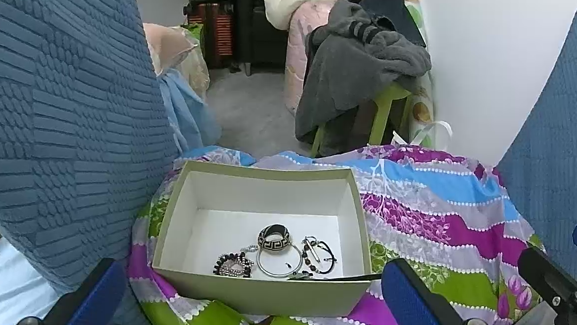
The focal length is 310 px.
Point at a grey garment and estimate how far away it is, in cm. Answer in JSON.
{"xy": [359, 56], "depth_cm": 80.7}
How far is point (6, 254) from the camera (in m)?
0.25
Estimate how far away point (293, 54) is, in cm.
123.2
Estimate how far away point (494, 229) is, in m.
0.43
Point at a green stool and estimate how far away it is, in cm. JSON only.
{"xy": [393, 91], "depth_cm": 82.0}
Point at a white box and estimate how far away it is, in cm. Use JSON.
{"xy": [219, 206], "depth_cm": 49.5}
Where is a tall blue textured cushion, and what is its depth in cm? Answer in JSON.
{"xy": [39, 128], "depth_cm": 20.5}
